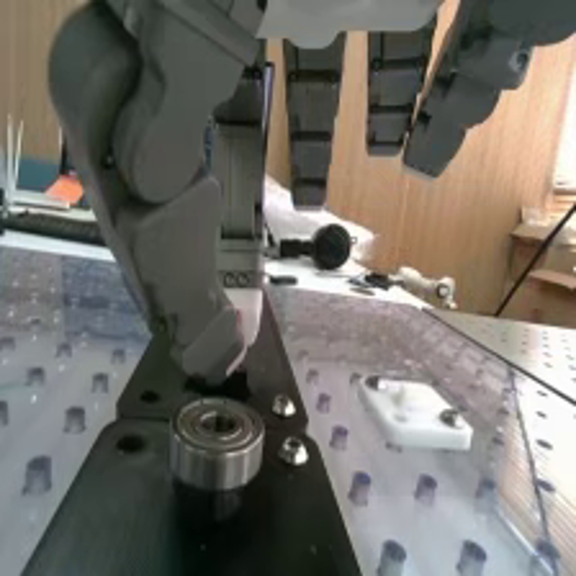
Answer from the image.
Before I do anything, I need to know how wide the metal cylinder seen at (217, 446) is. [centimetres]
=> about 2.1 centimetres
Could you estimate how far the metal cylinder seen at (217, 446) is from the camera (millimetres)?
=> about 81 millimetres
